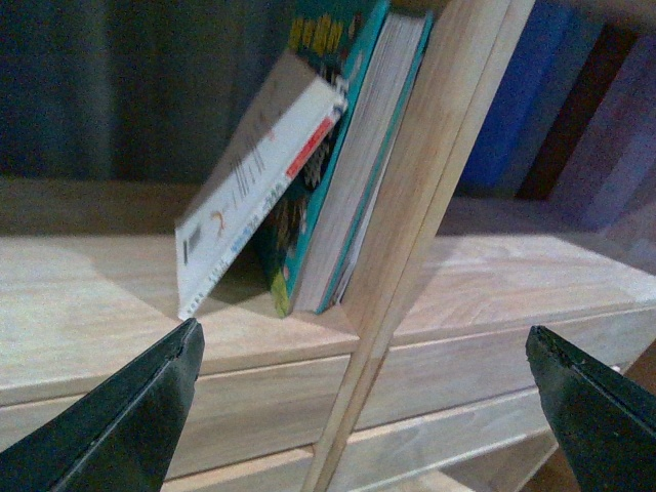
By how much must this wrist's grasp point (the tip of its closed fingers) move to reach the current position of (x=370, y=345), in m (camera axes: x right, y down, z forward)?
(0.029, 0.063, 0.260)

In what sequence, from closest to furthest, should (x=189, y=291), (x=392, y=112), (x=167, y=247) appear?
1. (x=392, y=112)
2. (x=189, y=291)
3. (x=167, y=247)

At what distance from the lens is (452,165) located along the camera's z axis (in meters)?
0.275

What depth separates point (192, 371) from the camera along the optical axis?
9.4 cm

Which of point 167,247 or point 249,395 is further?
point 167,247

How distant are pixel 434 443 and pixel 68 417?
0.566 meters

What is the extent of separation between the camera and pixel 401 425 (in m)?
0.488

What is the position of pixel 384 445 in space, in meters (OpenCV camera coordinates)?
(0.069, 0.235, 0.492)

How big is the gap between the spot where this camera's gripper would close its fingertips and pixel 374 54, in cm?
20.6

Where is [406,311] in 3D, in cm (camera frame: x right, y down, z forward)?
(7.7, 5.9, 40.1)

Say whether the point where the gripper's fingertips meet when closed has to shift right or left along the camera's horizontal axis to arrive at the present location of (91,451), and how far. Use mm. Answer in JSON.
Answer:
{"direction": "left", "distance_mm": 44}

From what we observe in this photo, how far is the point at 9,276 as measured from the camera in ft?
1.047

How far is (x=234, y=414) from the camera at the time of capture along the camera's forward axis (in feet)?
1.112

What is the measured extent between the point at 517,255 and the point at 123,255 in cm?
50.0

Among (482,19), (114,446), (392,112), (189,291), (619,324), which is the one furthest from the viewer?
(619,324)

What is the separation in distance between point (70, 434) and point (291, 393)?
305 mm

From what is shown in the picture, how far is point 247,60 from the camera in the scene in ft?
1.886

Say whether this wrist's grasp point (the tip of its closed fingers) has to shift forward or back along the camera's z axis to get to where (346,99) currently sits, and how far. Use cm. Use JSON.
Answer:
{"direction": "forward", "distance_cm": 16.8}

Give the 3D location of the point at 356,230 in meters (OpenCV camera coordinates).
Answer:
(0.023, -0.017, 0.330)

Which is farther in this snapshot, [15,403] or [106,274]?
[106,274]

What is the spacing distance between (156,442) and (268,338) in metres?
0.249

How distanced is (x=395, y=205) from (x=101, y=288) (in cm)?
24.4

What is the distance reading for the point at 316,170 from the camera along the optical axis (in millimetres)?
302

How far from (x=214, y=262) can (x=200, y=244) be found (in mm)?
49

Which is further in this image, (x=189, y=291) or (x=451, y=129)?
(x=189, y=291)

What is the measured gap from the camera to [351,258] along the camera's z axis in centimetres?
34.8

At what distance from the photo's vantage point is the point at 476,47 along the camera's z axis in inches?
9.19
